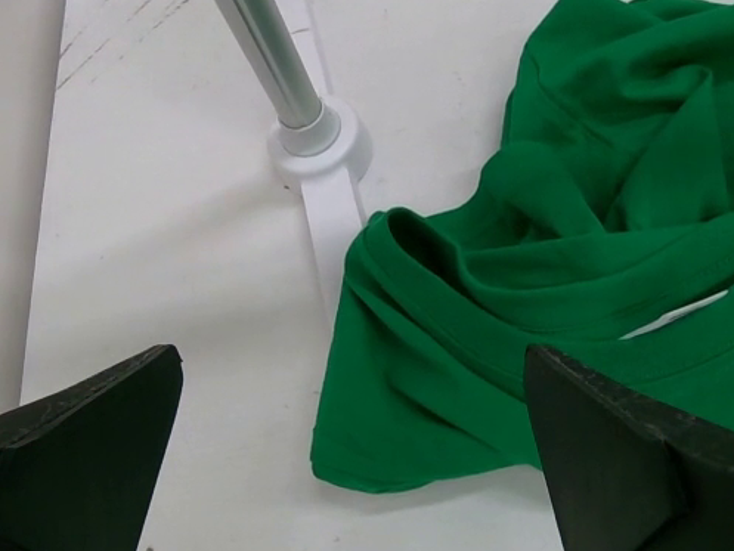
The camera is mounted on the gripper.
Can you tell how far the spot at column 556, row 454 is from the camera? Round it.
0.12 m
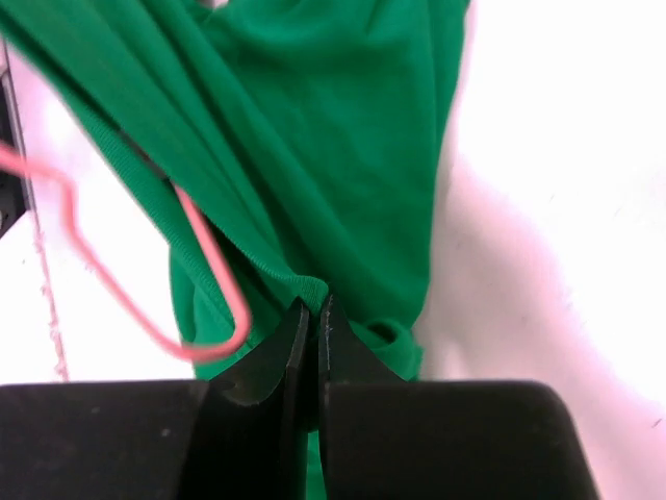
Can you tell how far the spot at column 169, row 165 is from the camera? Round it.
0.15 m
